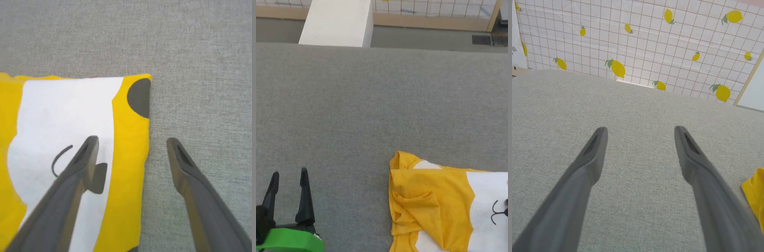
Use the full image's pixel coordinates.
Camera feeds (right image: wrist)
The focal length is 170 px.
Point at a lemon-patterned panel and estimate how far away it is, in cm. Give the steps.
Position in the image: (639, 42)
Opposite edges: (527, 52), (761, 52)
Span in pixels = 761 - 527 = 234 px
Real span ≈ 125.8 cm
Depth = focal length · real span / span in pixels = 170 · 125.8 / 234 = 91.4 cm
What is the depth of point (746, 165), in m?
0.259
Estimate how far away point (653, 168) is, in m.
0.231
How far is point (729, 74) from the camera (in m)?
0.869
